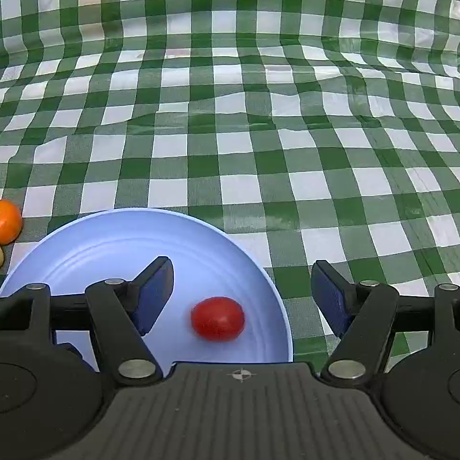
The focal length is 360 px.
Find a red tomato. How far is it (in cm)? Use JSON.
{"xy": [217, 318], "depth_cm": 20.3}
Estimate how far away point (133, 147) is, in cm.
32.7
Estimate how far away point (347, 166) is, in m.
0.324
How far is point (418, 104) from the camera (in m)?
0.412
